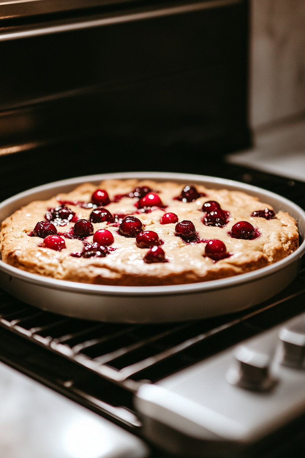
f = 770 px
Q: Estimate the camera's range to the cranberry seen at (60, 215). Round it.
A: About 64 centimetres.
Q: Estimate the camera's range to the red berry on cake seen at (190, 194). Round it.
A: About 67 centimetres.
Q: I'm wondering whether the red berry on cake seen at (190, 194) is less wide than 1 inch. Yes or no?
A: Yes.
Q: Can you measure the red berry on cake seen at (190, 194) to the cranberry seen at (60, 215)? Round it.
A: About 12 centimetres.
